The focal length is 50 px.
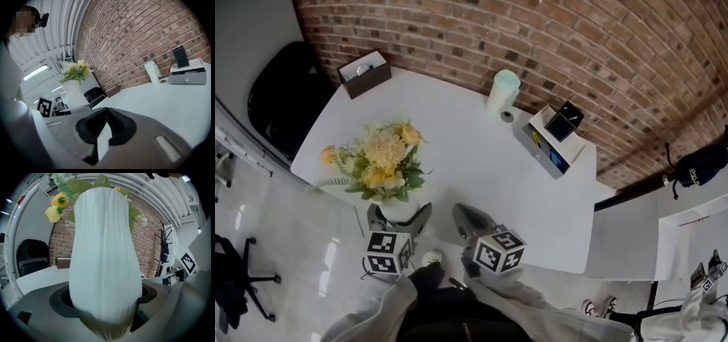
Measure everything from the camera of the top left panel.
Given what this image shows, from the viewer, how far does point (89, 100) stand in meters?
0.884

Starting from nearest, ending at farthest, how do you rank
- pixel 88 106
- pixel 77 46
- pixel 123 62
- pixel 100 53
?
pixel 88 106, pixel 123 62, pixel 100 53, pixel 77 46

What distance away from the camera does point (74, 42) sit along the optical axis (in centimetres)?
131.5

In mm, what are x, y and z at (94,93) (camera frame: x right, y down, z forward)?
(-225, 191, 968)

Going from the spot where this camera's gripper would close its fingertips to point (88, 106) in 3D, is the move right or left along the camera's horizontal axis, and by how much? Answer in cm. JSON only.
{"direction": "left", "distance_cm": 4.6}

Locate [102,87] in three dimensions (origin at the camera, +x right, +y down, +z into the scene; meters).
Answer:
(-0.082, 0.088, 1.192)

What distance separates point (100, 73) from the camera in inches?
39.40

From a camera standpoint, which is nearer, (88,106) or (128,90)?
(88,106)

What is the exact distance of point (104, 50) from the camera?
0.679m

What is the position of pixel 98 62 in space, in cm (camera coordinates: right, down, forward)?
(-13.9, -41.2, 89.2)

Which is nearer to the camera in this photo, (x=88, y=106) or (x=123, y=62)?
(x=88, y=106)

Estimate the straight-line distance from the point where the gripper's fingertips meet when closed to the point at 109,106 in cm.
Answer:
42.2

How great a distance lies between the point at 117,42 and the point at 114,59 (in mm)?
215

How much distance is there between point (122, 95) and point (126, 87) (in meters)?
0.190

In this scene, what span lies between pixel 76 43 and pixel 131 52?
71.57 inches

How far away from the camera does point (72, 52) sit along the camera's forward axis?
1685 millimetres

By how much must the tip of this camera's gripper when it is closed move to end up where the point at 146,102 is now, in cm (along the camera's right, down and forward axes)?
(26.4, 6.4, 14.6)

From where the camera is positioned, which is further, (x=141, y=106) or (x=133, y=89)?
(x=133, y=89)

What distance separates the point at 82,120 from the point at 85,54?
56.52 inches

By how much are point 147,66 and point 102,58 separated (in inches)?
26.31

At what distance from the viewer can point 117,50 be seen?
0.551m

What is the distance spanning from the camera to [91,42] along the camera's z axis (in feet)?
2.538

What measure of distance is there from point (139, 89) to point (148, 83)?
0.128 metres

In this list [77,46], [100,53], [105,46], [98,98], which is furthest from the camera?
[77,46]

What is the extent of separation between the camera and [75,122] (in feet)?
0.150

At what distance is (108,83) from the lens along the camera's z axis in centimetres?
94.8

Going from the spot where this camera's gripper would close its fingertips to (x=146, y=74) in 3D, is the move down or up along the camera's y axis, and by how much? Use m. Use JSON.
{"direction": "up", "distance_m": 0.149}
